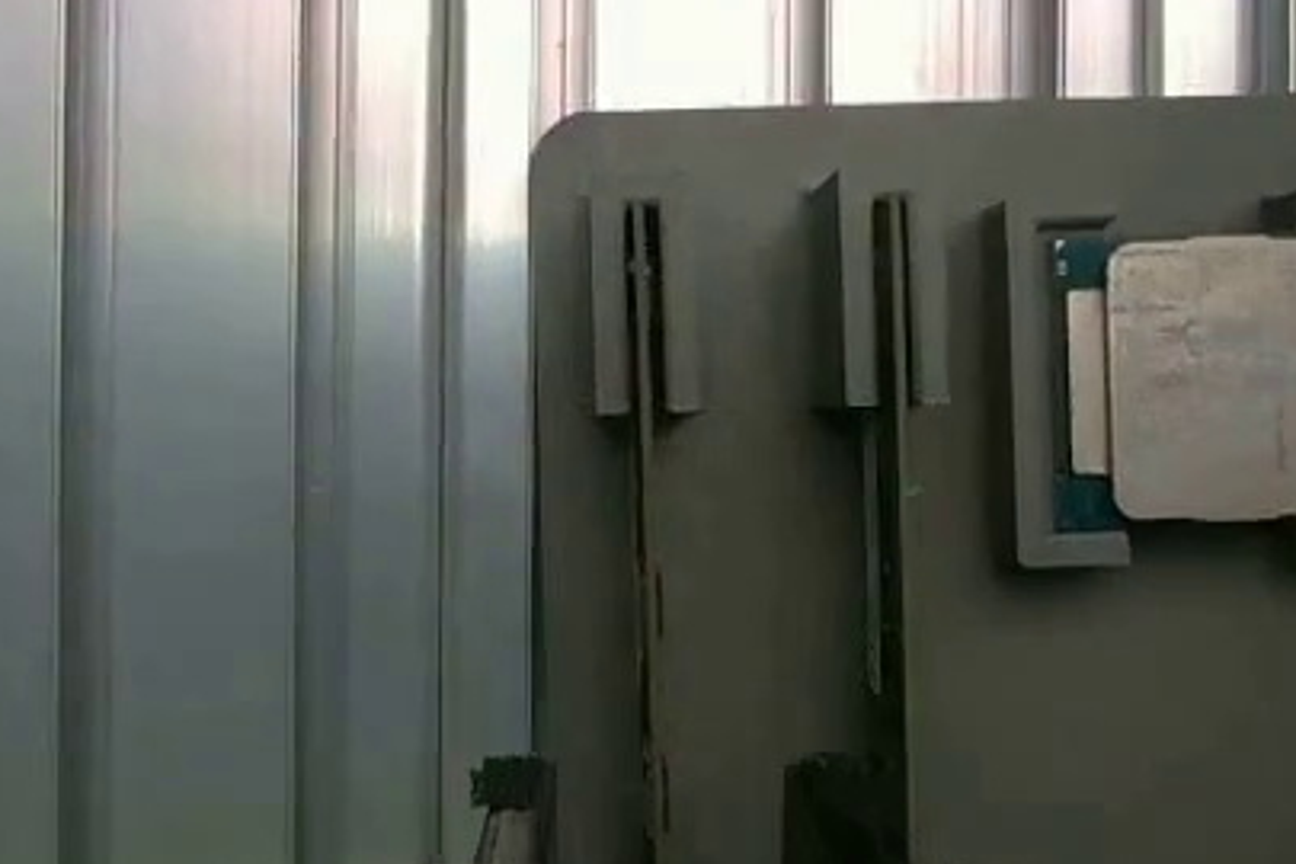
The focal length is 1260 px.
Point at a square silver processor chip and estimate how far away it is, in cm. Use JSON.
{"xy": [1236, 360], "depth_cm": 19.1}
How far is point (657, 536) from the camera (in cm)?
20.3
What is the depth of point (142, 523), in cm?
21.1
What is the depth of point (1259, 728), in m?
0.203
